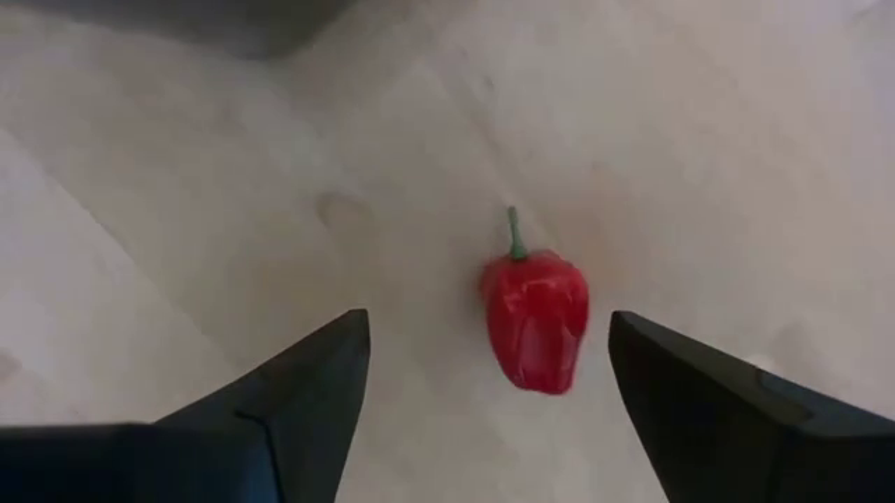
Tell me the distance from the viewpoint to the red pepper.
11.3 centimetres.
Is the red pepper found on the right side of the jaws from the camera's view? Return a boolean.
True
